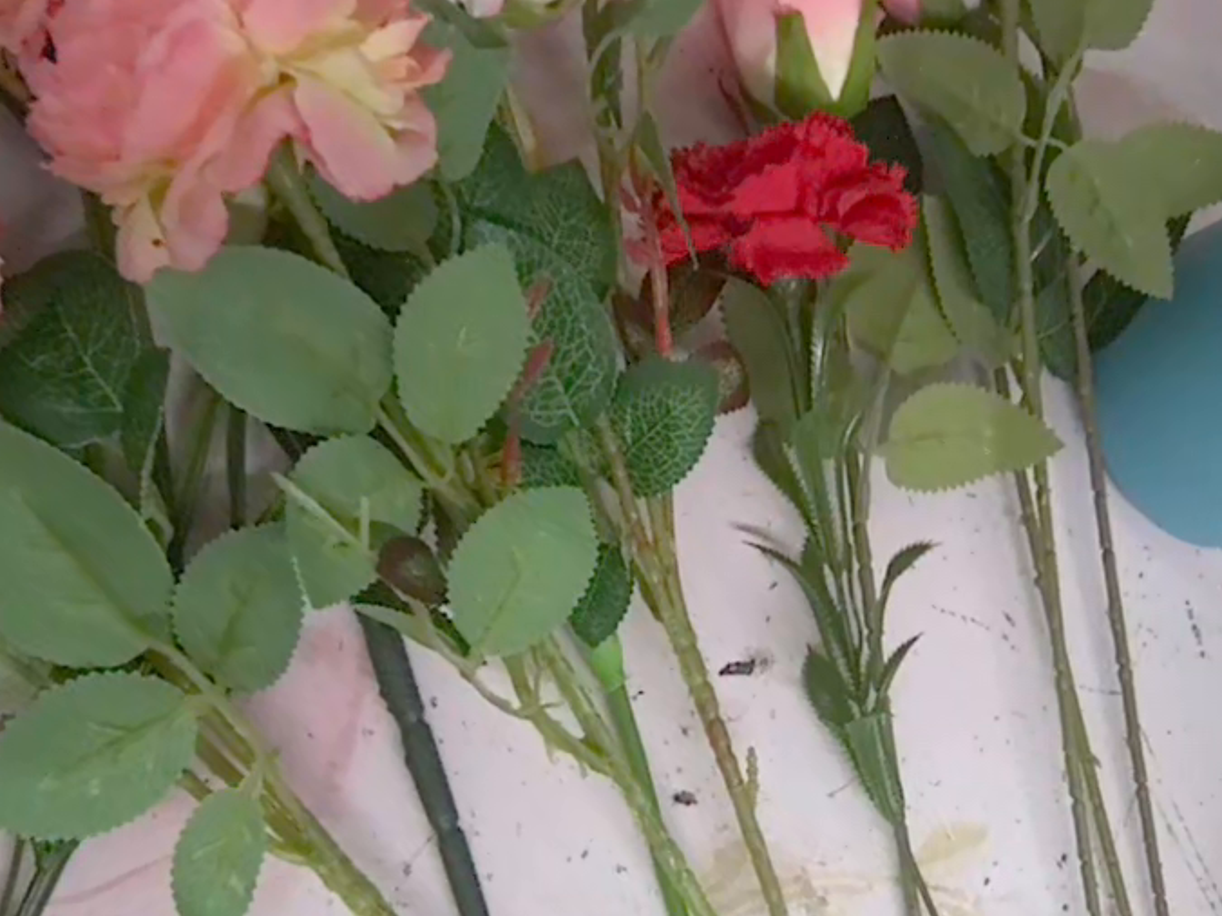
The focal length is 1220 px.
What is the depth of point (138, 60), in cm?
20.9
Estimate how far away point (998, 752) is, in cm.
38.3
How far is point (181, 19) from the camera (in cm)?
20.9
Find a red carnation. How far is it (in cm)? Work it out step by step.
Pixel: (788, 196)
Edges: (661, 238), (904, 175)
Size in pixels = √((904 − 661)² + (238 − 175)²) = 251 px
Physical size ≈ 6.4 cm
Depth = focal length × physical size / size in pixels = 1220 × 6.4 / 251 = 31.1 cm
